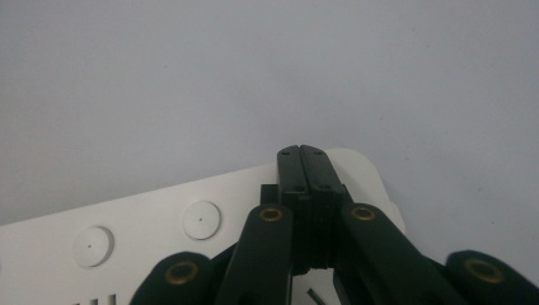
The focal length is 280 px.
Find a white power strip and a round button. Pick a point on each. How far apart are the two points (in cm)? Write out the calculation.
White power strip: pixel (135, 224), depth ≈ 10.8 cm
Round button: pixel (202, 214), depth ≈ 10.7 cm
Gap in the image plane ≈ 2.7 cm
Depth gap = 10.8 − 10.7 = 0.1 cm
Distance = √(gap in the image plane² + depth gap²) = √(2.7² + 0.1²) = 2.7 cm
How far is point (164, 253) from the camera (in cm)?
10.4
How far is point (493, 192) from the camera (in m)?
0.141
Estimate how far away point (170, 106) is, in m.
0.160
